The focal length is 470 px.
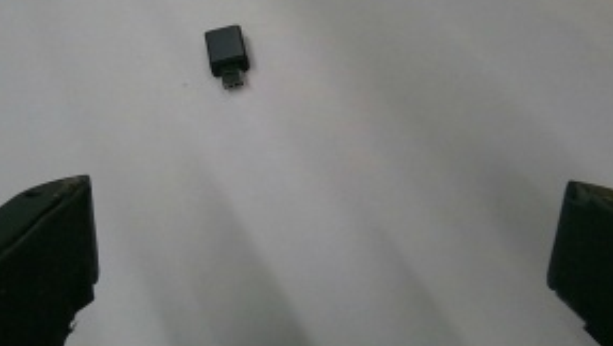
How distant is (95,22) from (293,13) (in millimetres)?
86

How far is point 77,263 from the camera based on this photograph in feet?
0.248

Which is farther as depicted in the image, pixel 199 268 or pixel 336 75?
pixel 336 75

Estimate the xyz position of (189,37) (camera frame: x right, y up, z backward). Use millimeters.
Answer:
(-48, 55, -185)

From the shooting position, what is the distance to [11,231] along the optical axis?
6.3 centimetres

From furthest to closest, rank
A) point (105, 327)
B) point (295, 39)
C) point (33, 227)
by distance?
point (295, 39) → point (105, 327) → point (33, 227)

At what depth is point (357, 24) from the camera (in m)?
0.185

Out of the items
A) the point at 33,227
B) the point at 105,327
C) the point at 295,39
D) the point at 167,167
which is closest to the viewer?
the point at 33,227

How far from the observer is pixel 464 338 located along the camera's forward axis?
132mm

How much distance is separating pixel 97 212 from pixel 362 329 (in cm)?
9.2

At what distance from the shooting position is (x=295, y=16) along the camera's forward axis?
0.188 meters

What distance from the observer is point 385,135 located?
161 mm

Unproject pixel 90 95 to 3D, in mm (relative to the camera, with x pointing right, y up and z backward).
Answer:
(-84, 30, -173)

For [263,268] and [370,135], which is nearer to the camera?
[263,268]

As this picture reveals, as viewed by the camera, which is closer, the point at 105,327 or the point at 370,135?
the point at 105,327

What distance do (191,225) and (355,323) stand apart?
59mm

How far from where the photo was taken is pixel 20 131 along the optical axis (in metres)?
0.167

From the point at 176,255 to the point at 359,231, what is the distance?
58 millimetres

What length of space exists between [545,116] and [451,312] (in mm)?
77

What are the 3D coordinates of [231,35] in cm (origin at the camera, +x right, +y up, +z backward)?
(-2.9, 5.3, -17.4)

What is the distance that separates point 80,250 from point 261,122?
97 mm

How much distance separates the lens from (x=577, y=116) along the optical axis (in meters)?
0.163

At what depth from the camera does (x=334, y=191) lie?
153 mm
